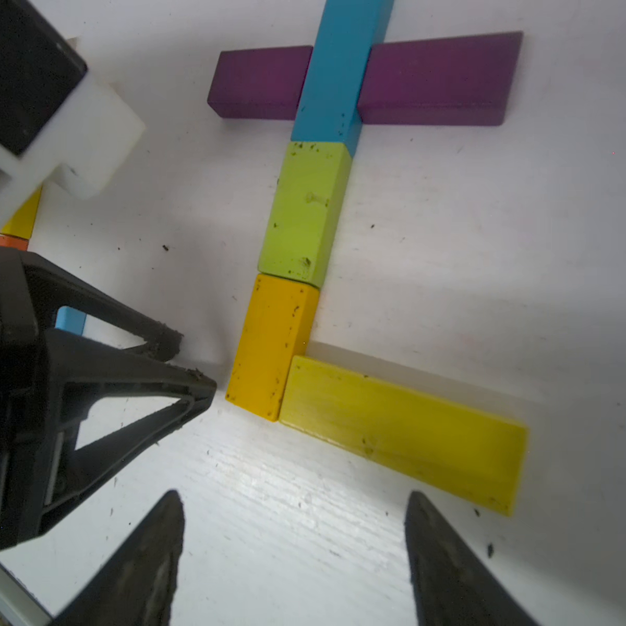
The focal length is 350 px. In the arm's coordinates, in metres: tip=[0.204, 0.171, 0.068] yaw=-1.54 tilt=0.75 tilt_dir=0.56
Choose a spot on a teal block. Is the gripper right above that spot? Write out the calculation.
Teal block: pixel (337, 85)
Going straight down, the gripper lands at: (350, 459)
Gap right in the image ≈ 0.003 m
Gap up in the image ≈ 0.158 m
Image right, in the arm's axes = (cos(yaw), sin(yaw)) = (cos(-1.54), sin(-1.54)) = (0.031, -1.000)
Image up, in the arm's axes = (-sin(yaw), cos(yaw)) = (1.000, 0.031)
Move = gap right * image right + gap up * image up = 0.003 * (0.031, -1.000) + 0.158 * (1.000, 0.031) = (0.158, 0.002) m
New position = tip + move = (0.204, 0.171) + (0.158, 0.002) = (0.362, 0.173) m
Length of the move = sqrt(0.158^2 + 0.002^2) = 0.158 m
Lined up (within 0.02 m)? 0.158 >= 0.02, so no
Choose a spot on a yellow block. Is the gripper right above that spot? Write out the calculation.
Yellow block: pixel (442, 442)
Going straight down, the gripper lands at: (350, 459)
Gap right in the image ≈ 0.038 m
Gap up in the image ≈ 0.013 m
Image right, in the arm's axes = (cos(yaw), sin(yaw)) = (cos(-1.54), sin(-1.54)) = (0.031, -1.000)
Image up, in the arm's axes = (-sin(yaw), cos(yaw)) = (1.000, 0.031)
Move = gap right * image right + gap up * image up = 0.038 * (0.031, -1.000) + 0.013 * (1.000, 0.031) = (0.014, -0.038) m
New position = tip + move = (0.204, 0.171) + (0.014, -0.038) = (0.218, 0.133) m
Length of the move = sqrt(0.014^2 + (-0.038)^2) = 0.040 m
Lined up (within 0.02 m)? 0.040 >= 0.02, so no
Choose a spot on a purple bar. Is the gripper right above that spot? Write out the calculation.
Purple bar: pixel (435, 81)
Going straight down, the gripper lands at: (350, 459)
Gap right in the image ≈ 0.044 m
Gap up in the image ≈ 0.146 m
Image right, in the arm's axes = (cos(yaw), sin(yaw)) = (cos(-1.54), sin(-1.54)) = (0.031, -1.000)
Image up, in the arm's axes = (-sin(yaw), cos(yaw)) = (1.000, 0.031)
Move = gap right * image right + gap up * image up = 0.044 * (0.031, -1.000) + 0.146 * (1.000, 0.031) = (0.147, -0.039) m
New position = tip + move = (0.204, 0.171) + (0.147, -0.039) = (0.351, 0.132) m
Length of the move = sqrt(0.147^2 + (-0.039)^2) = 0.152 m
Lined up (within 0.02 m)? 0.152 >= 0.02, so no
